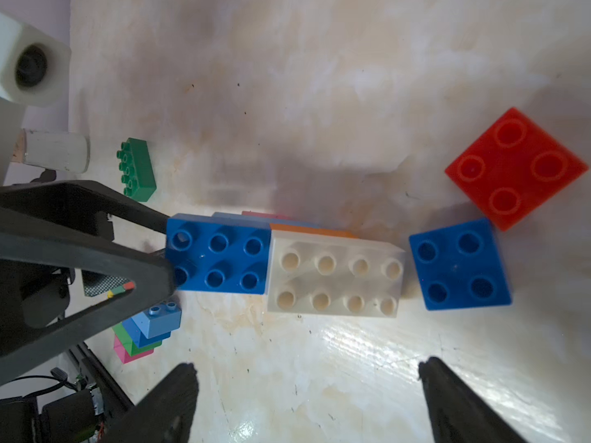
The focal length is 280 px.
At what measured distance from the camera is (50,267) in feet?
0.532

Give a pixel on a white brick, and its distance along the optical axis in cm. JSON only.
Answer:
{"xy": [337, 278], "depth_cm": 12.7}

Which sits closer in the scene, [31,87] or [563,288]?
[563,288]

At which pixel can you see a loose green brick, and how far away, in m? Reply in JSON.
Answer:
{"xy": [135, 170], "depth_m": 0.336}

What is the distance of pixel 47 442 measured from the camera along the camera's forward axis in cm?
36.9

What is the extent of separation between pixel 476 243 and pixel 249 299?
17.1 cm

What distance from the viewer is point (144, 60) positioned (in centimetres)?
37.4

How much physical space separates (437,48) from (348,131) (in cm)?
6.1

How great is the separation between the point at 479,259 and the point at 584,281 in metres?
0.040

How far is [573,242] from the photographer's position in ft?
0.345

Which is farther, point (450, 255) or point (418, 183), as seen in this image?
point (418, 183)

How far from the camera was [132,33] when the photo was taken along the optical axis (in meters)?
0.400

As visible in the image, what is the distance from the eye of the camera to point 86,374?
1.567 ft

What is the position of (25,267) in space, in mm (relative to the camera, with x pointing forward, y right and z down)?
(137, -127, 20)

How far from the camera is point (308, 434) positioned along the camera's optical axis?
0.188 metres

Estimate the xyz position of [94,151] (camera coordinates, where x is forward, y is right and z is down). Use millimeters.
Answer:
(501, -348, -114)

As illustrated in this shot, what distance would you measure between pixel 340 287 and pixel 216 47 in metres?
0.251

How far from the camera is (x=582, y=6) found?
0.345 feet

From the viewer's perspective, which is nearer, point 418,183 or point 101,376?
point 418,183

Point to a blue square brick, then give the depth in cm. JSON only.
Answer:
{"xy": [461, 264], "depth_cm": 11.5}
